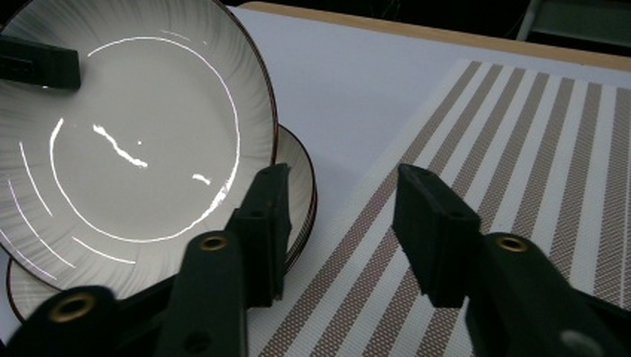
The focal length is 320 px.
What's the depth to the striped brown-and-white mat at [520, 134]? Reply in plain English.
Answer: Its depth is about 270 mm.
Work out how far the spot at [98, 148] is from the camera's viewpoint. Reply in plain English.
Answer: About 200 mm from the camera.
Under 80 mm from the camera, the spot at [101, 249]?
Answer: no
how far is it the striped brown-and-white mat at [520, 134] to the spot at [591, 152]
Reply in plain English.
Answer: ~50 mm
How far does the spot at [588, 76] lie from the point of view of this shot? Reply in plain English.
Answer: Approximately 324 mm.
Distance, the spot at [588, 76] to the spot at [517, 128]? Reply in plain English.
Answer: Looks like 128 mm.
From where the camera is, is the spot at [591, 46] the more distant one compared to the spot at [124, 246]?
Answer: yes
